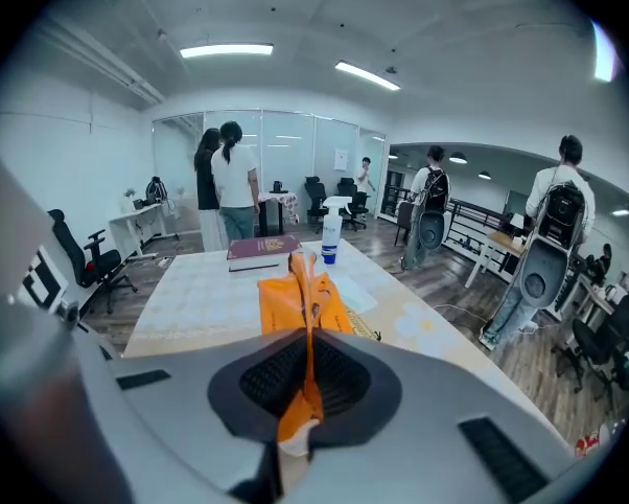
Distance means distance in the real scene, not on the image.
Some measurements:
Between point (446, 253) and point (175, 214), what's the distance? ~5.5 meters
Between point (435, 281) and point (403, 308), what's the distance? ~1.9 meters
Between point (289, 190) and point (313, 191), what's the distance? ~0.5 meters
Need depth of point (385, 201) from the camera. ~4.3 meters
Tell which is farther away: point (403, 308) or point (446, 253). point (446, 253)
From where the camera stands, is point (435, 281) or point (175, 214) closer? point (435, 281)
